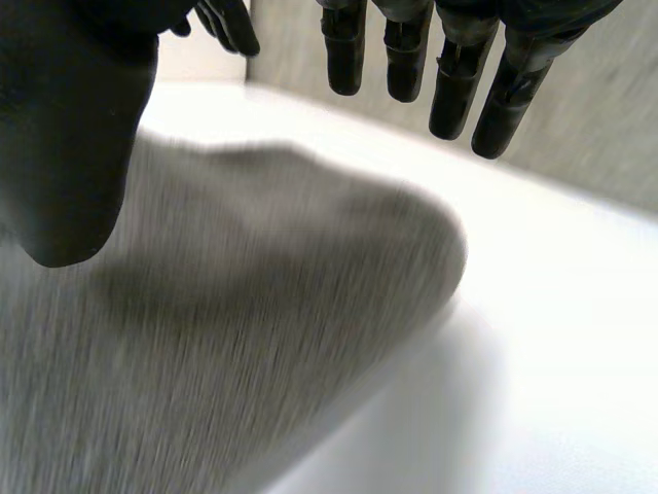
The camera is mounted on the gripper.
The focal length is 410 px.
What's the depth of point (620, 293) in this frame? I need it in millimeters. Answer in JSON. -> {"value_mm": 335}
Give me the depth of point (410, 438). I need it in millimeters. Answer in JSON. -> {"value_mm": 192}
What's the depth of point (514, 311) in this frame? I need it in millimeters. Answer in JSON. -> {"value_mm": 289}
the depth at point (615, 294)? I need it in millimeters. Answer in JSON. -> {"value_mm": 332}
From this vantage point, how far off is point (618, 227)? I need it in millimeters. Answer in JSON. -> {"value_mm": 470}
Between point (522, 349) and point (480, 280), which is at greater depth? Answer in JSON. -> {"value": "point (480, 280)"}
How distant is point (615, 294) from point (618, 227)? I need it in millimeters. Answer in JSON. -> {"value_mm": 182}
